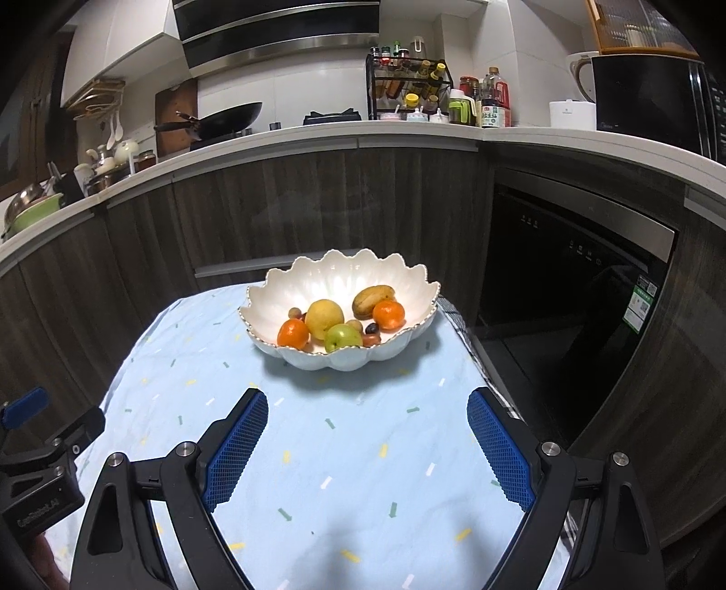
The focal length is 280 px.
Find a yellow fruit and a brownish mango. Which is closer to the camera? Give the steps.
Yellow fruit: pixel (324, 318), depth ≈ 36.3 cm
Brownish mango: pixel (371, 299), depth ≈ 42.6 cm
Comparison: 36.3 < 42.6
Answer: yellow fruit
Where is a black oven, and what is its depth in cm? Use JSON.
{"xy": [567, 281], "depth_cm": 47.6}
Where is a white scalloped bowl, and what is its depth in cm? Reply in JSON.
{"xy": [326, 277], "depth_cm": 50.6}
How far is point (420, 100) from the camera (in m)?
0.847
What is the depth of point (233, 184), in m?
0.690
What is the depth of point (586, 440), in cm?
39.3
